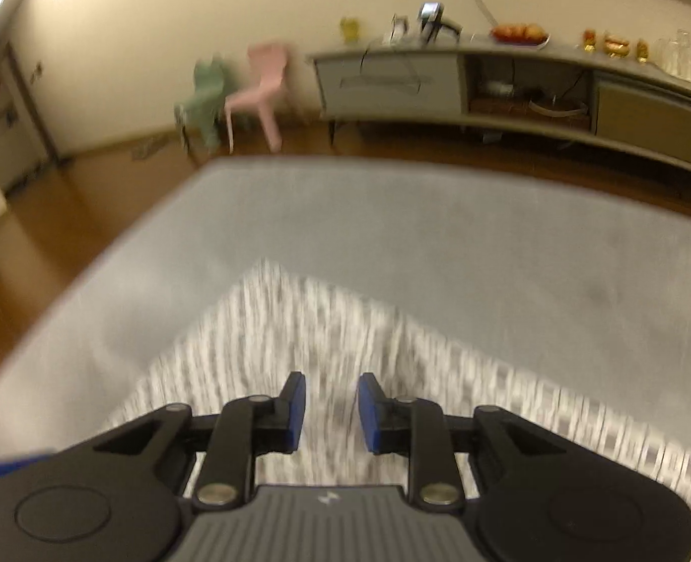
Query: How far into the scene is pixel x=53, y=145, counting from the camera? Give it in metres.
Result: Approx. 3.302 m.
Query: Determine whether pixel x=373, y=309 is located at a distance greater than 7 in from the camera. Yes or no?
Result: Yes.
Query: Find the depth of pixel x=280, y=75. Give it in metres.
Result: Approx. 1.827 m.
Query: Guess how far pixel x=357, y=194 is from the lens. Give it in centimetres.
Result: Approx. 40.7 cm.
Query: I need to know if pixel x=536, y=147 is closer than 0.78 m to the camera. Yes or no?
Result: No.
